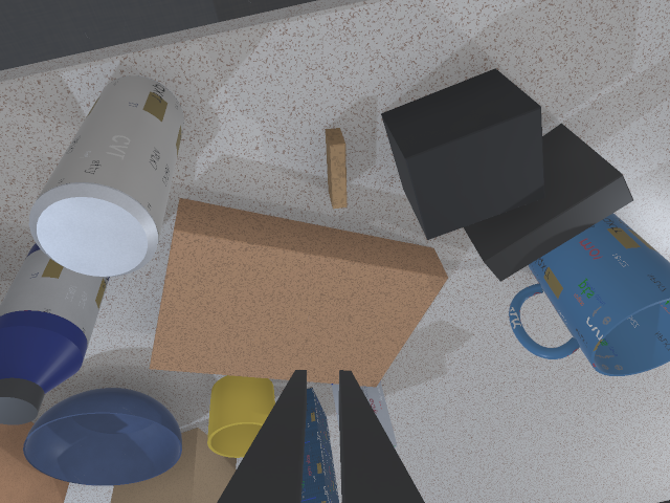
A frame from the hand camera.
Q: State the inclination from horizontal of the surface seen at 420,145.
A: 90°.
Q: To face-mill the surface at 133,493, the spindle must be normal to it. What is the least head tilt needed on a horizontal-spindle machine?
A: 0°.
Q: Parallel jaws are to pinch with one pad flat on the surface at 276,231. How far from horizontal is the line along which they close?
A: 0°.
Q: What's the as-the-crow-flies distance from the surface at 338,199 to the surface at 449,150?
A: 9 centimetres.
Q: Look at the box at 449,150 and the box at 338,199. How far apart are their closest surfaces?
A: 3 centimetres.
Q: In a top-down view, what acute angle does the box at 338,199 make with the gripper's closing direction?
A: 87°.
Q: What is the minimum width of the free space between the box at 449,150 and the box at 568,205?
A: 1 centimetre.
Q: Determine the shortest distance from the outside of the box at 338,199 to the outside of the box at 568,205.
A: 9 centimetres.
